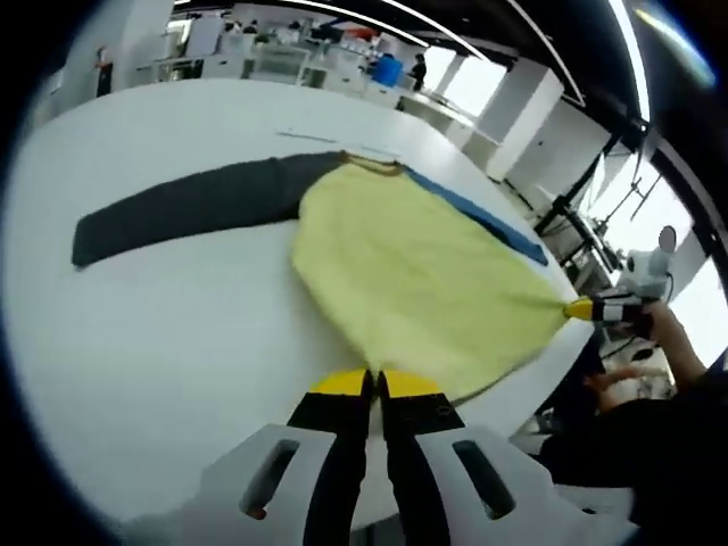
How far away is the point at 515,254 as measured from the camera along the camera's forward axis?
444 mm

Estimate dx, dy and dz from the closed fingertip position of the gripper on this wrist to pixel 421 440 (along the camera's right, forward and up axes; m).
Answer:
(0.017, -0.065, -0.002)

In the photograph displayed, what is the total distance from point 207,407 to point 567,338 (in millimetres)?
549

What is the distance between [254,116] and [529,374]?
0.70 meters

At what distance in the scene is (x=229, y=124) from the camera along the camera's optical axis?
1.182 feet

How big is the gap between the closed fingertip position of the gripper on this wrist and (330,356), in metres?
0.07

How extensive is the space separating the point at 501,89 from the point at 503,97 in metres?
0.19

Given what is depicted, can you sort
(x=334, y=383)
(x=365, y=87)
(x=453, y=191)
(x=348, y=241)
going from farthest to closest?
(x=365, y=87) → (x=453, y=191) → (x=348, y=241) → (x=334, y=383)

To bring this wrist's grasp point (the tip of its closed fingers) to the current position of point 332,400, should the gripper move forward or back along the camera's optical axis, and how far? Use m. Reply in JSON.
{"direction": "back", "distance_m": 0.038}

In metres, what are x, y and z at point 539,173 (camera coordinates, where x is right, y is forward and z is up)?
(3.116, 3.488, 1.799)

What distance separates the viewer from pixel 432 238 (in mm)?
328

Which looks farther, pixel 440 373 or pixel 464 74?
pixel 464 74

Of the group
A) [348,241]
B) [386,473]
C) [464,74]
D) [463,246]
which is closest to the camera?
[386,473]

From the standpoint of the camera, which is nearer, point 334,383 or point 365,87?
point 334,383

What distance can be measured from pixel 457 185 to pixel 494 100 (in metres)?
4.14

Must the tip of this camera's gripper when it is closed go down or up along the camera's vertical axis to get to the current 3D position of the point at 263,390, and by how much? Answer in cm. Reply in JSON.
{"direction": "down", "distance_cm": 3.8}

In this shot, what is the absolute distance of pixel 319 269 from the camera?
0.708ft

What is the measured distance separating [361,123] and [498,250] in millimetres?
512

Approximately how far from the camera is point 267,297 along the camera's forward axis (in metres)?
0.20

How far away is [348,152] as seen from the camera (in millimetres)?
431

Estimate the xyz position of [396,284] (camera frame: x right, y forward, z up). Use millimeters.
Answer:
(23, 241, -16)

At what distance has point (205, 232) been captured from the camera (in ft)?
0.68

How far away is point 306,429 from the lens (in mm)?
65

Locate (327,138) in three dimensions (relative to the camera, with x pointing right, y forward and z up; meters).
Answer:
(-0.097, 0.444, 0.273)

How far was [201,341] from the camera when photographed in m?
0.15

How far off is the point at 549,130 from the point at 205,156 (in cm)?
516.3
